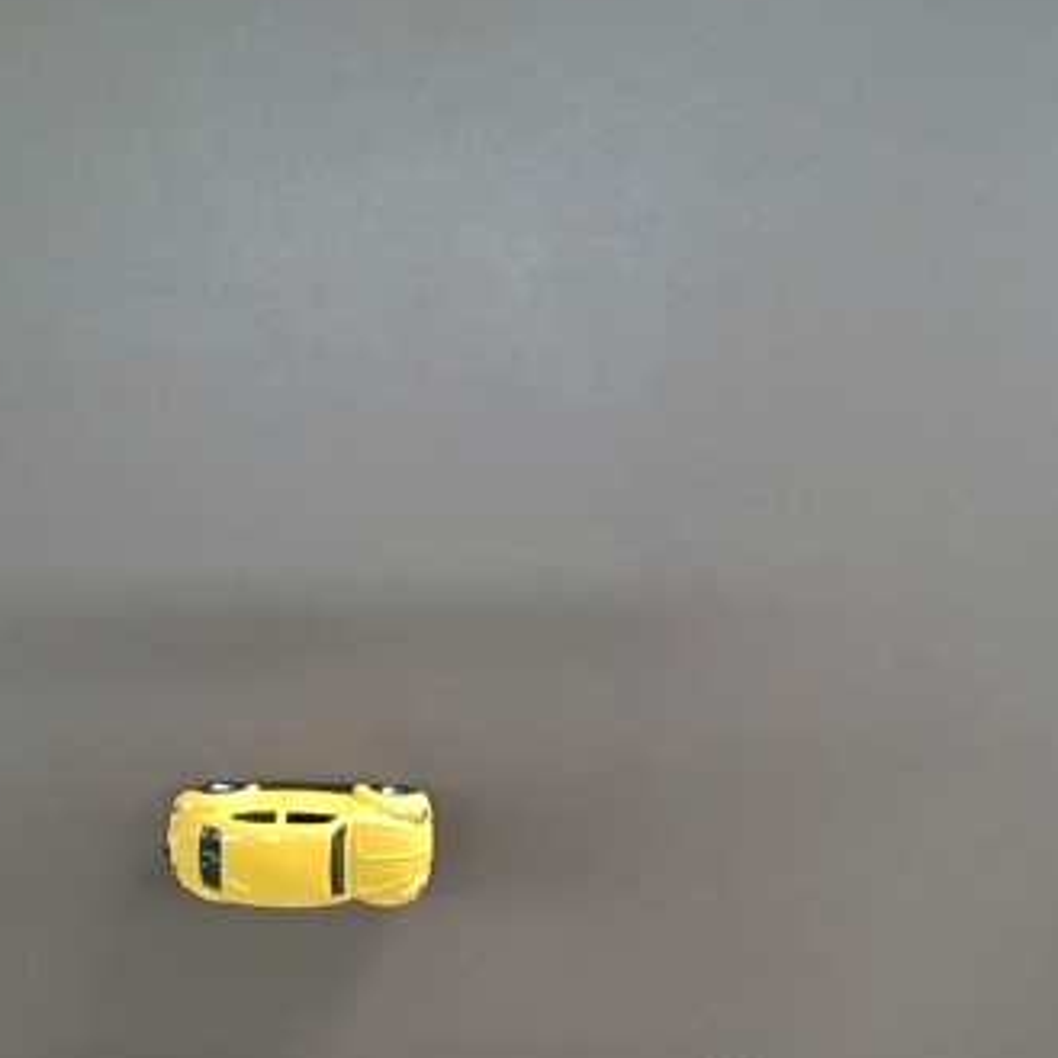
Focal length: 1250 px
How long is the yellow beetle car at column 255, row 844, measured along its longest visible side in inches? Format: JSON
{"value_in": 4.1}
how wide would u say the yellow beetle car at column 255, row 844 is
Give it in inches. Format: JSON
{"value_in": 1.8}
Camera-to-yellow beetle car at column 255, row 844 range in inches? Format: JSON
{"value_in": 18.8}
